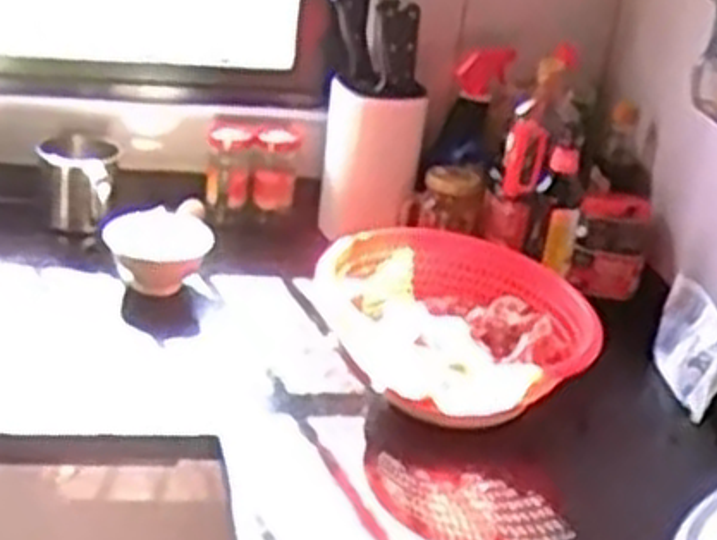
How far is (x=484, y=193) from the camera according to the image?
1.639 meters

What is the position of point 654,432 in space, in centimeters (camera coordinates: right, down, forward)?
(36.6, 20.2, 153.3)

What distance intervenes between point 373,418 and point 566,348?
0.722 ft

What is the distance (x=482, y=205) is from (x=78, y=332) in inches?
22.01

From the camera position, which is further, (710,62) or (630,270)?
(630,270)

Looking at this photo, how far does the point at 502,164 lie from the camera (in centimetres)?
163.4

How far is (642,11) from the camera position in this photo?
1.727 meters

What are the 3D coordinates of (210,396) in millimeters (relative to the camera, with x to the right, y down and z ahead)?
(-191, 163, 1552)

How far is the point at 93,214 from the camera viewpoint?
1648mm

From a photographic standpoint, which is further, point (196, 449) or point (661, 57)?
point (661, 57)

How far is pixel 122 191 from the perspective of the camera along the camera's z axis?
166.3 cm

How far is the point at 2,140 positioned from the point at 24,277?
0.223 metres

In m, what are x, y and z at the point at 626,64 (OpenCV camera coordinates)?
(0.379, -0.291, 1.756)

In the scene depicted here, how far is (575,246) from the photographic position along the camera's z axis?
5.238 ft

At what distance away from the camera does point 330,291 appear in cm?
142.9

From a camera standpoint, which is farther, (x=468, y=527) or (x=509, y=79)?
(x=509, y=79)

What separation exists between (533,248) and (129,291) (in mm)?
516

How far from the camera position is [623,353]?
161.6 cm

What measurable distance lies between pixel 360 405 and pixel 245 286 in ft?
0.907

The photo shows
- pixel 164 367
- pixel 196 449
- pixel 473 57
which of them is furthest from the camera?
pixel 473 57

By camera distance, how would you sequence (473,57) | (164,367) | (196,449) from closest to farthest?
(196,449) → (164,367) → (473,57)

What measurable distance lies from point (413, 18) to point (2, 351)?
693mm

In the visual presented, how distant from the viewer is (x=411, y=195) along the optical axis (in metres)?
1.738
